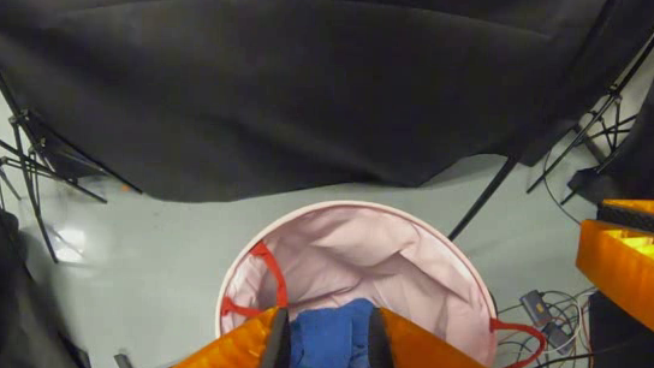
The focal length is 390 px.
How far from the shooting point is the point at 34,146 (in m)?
0.679

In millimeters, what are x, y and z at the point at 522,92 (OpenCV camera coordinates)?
(402, -209, 696)

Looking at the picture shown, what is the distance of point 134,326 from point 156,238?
0.927ft

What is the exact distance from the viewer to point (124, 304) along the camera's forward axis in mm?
865

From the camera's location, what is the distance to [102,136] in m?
0.709

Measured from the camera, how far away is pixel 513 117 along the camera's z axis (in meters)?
0.767

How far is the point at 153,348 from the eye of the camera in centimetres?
81.9

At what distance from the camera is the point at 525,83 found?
0.674m

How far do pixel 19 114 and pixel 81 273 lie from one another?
1.717 feet

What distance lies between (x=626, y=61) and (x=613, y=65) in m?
0.032

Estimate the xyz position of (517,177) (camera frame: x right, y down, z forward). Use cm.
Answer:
(59.2, -1.6, 109.2)

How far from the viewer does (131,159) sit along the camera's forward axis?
2.588 feet

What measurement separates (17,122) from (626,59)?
1250 mm

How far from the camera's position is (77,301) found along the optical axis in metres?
0.839

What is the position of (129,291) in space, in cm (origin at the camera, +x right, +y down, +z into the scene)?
(-52.1, 33.0, 88.7)

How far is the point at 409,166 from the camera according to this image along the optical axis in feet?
3.045

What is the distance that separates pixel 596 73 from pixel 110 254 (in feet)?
4.162
